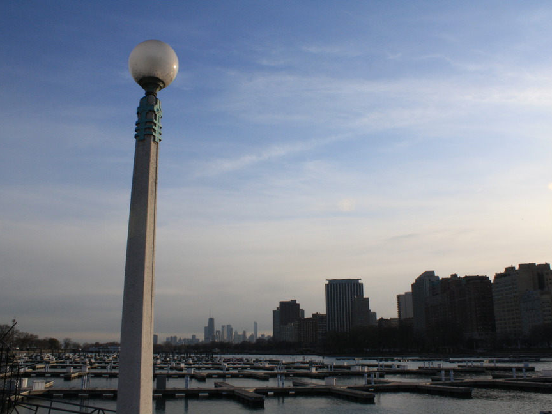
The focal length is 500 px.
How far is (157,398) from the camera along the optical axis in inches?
1585

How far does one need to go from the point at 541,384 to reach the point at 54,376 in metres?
57.0

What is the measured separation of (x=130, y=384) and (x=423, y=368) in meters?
74.0

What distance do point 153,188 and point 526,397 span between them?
139 ft

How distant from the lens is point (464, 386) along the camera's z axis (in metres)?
47.8

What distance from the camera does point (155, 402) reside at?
1518 inches

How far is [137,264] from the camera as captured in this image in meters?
9.08

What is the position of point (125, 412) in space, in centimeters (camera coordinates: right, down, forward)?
(-260, 355, 859)

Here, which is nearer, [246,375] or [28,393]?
[28,393]

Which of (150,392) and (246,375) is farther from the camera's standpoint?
(246,375)

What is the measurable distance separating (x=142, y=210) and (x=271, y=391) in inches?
1531

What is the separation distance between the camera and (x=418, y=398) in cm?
4075

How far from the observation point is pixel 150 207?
945 cm

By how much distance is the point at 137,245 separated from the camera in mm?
9161

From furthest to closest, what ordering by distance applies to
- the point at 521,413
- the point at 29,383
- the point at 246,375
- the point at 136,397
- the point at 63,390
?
the point at 246,375, the point at 29,383, the point at 63,390, the point at 521,413, the point at 136,397

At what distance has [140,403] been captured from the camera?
8575 mm

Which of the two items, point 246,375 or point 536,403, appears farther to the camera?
point 246,375

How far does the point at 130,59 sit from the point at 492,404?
38.1m

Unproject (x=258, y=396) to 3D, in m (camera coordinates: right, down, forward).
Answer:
(-1.34, 14.45, 37.88)

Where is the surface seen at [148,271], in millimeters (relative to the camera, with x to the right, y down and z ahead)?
(-2348, 1194, 9153)

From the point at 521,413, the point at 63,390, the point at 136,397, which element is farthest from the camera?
the point at 63,390

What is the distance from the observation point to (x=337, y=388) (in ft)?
142

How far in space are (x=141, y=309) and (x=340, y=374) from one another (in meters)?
72.1
